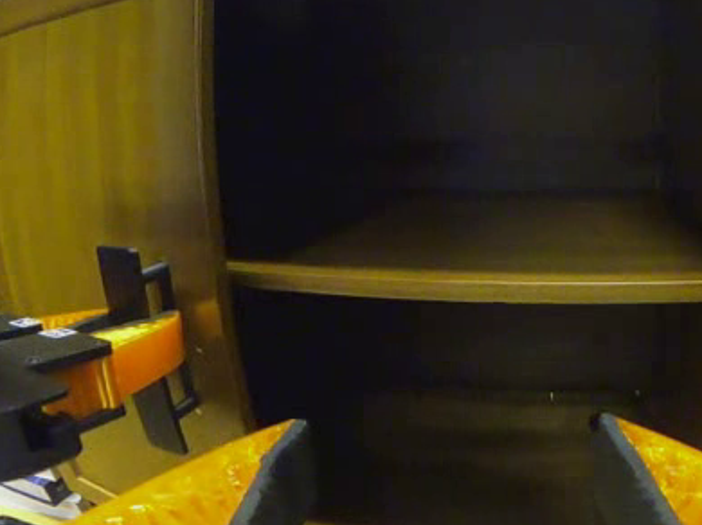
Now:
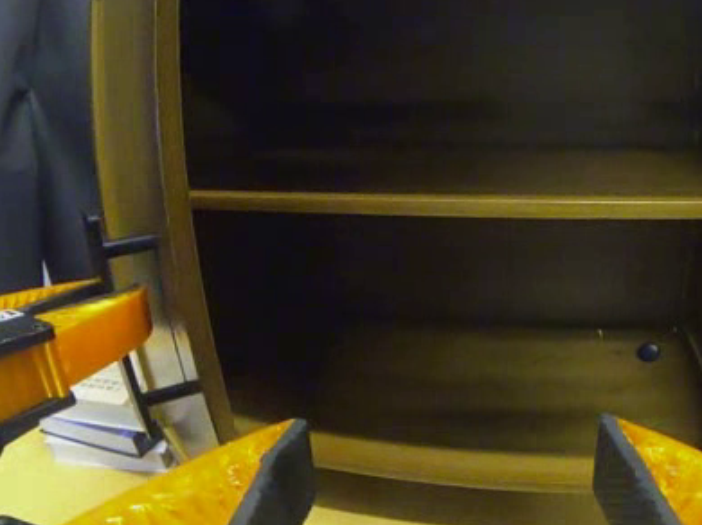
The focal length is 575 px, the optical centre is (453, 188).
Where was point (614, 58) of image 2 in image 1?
[560, 89]
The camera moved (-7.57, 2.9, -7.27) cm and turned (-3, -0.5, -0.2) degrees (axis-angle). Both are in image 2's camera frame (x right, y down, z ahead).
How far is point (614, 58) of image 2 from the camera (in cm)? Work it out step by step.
Match in image 1: (560, 89)
Lens distortion: too large to triangulate
Estimated depth ≈ 66.7 cm
